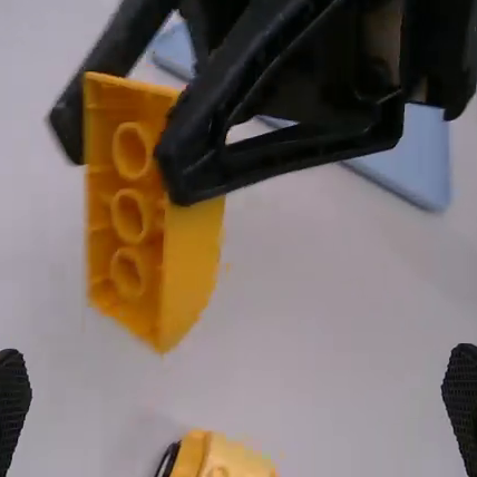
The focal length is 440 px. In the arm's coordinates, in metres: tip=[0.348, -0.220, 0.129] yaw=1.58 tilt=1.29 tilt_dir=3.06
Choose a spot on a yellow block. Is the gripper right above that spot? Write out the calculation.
Yellow block: at (194, 265)
Going straight down, the gripper lands: below the image
Error right in the image ≈ -0.014 m
Error up in the image ≈ 0.016 m
Image right, in the arm's axes = (cos(yaw), sin(yaw)) = (cos(1.58), sin(1.58)) = (-0.009, 1.000)
Image up, in the arm's axes = (-sin(yaw), cos(yaw)) = (-1.000, -0.009)
Move = error right × image right + error up × image up = -0.014 × (-0.009, 1.000) + 0.016 × (-1.000, -0.009) = (-0.016, -0.014) m
Target = tip + move = (0.348, -0.220) + (-0.016, -0.014) = (0.332, -0.234) m
Length of the move = √((-0.016)² + (-0.014)²) = 0.021 m
Lined up (within 0.02 m)? 0.021 ≥ 0.02, so no
